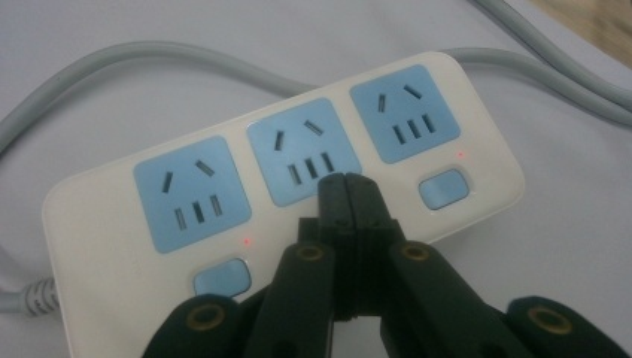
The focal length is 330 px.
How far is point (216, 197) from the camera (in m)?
0.114
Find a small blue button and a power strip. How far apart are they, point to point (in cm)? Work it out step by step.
Small blue button: pixel (444, 190), depth ≈ 11.9 cm
Power strip: pixel (172, 224), depth ≈ 11.1 cm
Gap in the image plane ≈ 9.7 cm
Depth gap = 11.9 - 11.1 = 0.8 cm
Distance = √(gap in the image plane² + depth gap²) = √(9.7² + 0.8²) = 9.7 cm
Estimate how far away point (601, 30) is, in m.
0.207
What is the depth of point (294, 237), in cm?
11.2
